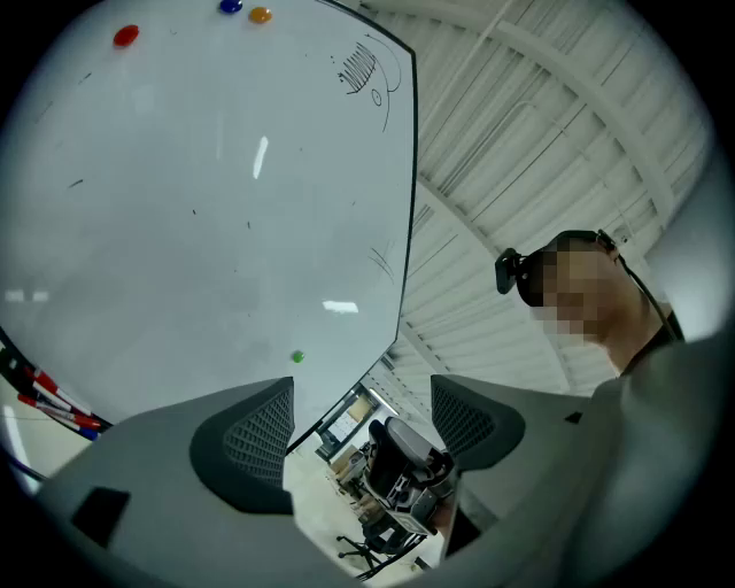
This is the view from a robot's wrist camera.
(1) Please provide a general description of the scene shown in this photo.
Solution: The photo is a wide-angle view of an indoor space dominated by a large whiteboard bearing a few faint marks and some small coloured objects. A person wearing a head-mounted device stands to the right beneath a pale, ribbed ceiling. Between the jaws of the gripper, a cluttered work area with an office chair is visible in the background.
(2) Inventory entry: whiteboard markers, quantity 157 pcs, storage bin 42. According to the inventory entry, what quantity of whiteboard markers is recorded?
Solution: 157 pcs
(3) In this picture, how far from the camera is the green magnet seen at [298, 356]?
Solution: Around 37.2 cm.
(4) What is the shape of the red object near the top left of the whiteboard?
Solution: It is rounded, appearing as an oval in this view.
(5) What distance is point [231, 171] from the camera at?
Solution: Around 15.1 cm.
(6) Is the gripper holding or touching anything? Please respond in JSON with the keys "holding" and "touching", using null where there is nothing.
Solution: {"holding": null, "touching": null}
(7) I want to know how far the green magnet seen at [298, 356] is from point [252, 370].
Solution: Around 10.8 cm.
